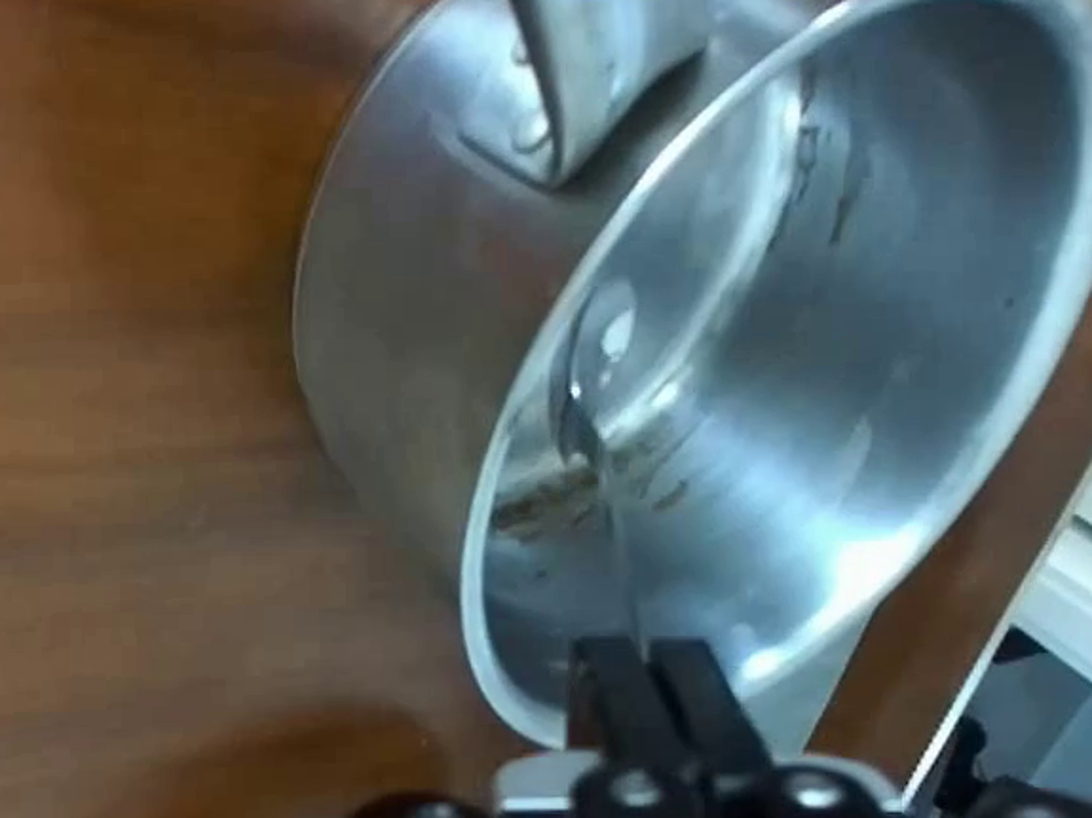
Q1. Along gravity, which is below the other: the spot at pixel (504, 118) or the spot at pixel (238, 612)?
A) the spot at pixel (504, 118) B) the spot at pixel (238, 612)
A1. B)

